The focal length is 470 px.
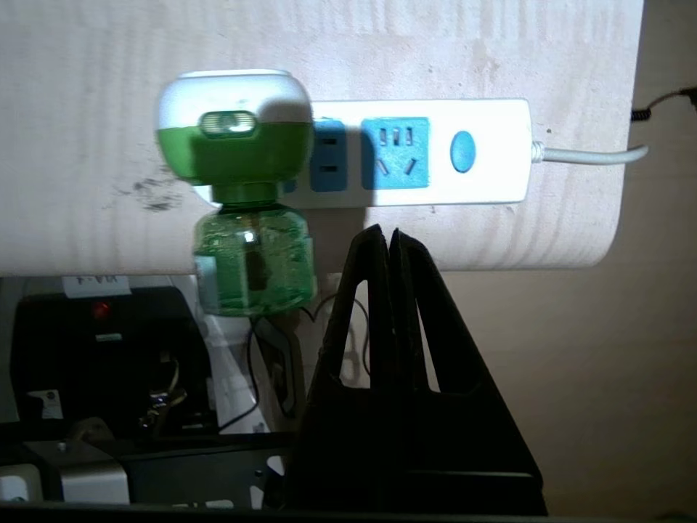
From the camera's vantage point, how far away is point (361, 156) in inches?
10.05

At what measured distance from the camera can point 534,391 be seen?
3.975 feet

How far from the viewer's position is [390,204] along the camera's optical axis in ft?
0.856

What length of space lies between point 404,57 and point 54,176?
216mm

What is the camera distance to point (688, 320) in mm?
1202

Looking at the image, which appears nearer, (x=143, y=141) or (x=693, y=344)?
(x=143, y=141)

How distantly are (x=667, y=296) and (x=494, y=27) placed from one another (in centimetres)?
119.4

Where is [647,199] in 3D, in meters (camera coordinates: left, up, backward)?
(-0.751, 0.156, -1.168)

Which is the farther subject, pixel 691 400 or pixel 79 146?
pixel 691 400

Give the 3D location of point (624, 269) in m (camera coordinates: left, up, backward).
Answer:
(-0.689, -0.021, -1.165)

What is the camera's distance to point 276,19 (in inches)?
10.24

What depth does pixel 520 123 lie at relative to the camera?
0.829 feet

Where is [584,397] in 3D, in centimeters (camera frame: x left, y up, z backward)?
(-61.8, -35.8, -122.2)

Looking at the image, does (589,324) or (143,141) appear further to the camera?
(589,324)

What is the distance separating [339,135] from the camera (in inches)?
9.98

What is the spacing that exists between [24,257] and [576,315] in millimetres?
1190

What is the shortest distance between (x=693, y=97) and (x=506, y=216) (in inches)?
52.39

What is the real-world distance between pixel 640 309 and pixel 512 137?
1.154 metres

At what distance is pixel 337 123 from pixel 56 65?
0.162m

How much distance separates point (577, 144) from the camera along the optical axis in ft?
0.948

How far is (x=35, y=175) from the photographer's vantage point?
0.270m
